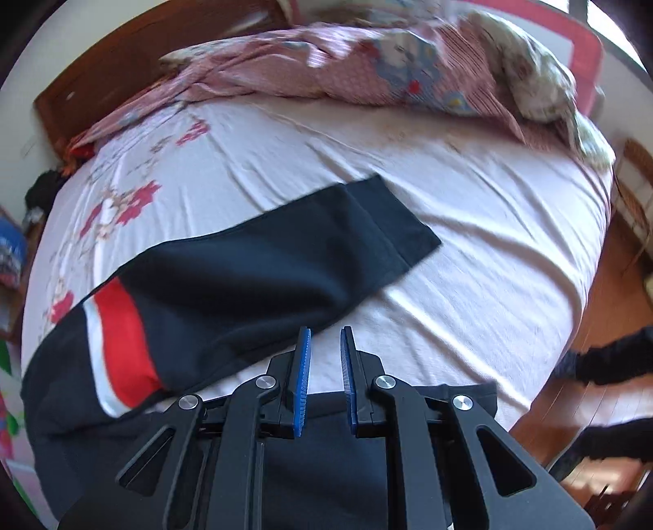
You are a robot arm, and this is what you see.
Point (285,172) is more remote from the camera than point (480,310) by 0.124 metres.
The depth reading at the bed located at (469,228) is 0.242 metres.
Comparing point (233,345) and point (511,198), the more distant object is point (511,198).
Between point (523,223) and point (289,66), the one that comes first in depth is point (523,223).
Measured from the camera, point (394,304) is 0.218 metres away.
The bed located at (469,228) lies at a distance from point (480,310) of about 0.093 metres.
